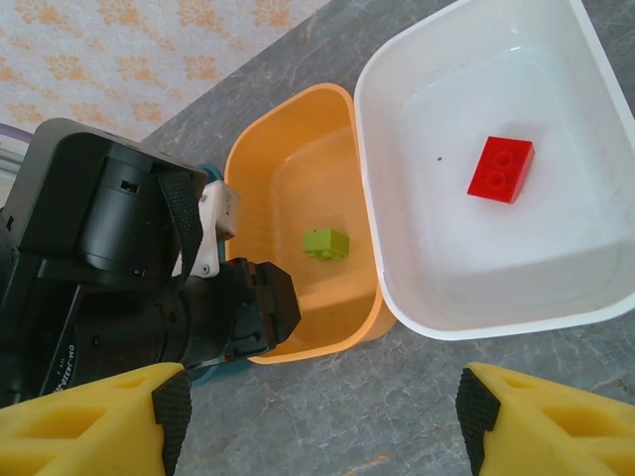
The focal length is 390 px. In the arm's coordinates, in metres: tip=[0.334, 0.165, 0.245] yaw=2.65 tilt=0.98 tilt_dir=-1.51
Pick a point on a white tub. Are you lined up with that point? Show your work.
White tub: pixel (470, 267)
Spot straight below the gripper: (524, 371)
Error right in the picture ≈ -0.026 m
Error up in the picture ≈ 0.077 m
Picture right, in the arm's axes = (cos(yaw), sin(yaw)) = (cos(2.65), sin(2.65)) = (-0.882, 0.472)
Picture up, in the arm's axes = (-sin(yaw), cos(yaw)) = (-0.472, -0.882)
Move = error right × picture right + error up × picture up = -0.026 × (-0.882, 0.472) + 0.077 × (-0.472, -0.882) = (-0.013, -0.080) m
Goal = tip + move = (0.334, 0.165) + (-0.013, -0.080) = (0.321, 0.085) m
Distance to move = √((-0.013)² + (-0.080)²) = 0.081 m
Lined up (within 0.02 m)? 0.081 ≥ 0.02, so no
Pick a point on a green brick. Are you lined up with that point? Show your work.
Green brick: pixel (327, 245)
Spot straight below the gripper: (524, 371)
Error right in the picture ≈ -0.138 m
Error up in the picture ≈ 0.108 m
Picture right, in the arm's axes = (cos(yaw), sin(yaw)) = (cos(2.65), sin(2.65)) = (-0.882, 0.472)
Picture up, in the arm's axes = (-sin(yaw), cos(yaw)) = (-0.472, -0.882)
Move = error right × picture right + error up × picture up = -0.138 × (-0.882, 0.472) + 0.108 × (-0.472, -0.882) = (0.071, -0.160) m
Goal = tip + move = (0.334, 0.165) + (0.071, -0.160) = (0.405, 0.005) m
Distance to move = √(0.071² + (-0.160)²) = 0.175 m
Lined up (within 0.02 m)? 0.175 ≥ 0.02, so no
